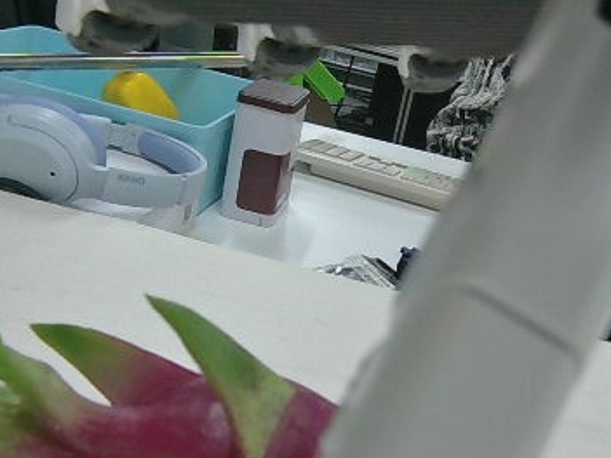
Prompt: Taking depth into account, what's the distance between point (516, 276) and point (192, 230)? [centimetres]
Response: Approximately 67.4 cm.

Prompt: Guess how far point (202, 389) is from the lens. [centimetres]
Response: Approximately 20.4 cm.

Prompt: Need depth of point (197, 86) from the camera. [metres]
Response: Approximately 0.889 m.

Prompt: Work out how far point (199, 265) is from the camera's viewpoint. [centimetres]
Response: Approximately 51.4 cm.

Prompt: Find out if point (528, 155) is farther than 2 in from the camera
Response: Yes.

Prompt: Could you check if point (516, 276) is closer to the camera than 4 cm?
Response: No.

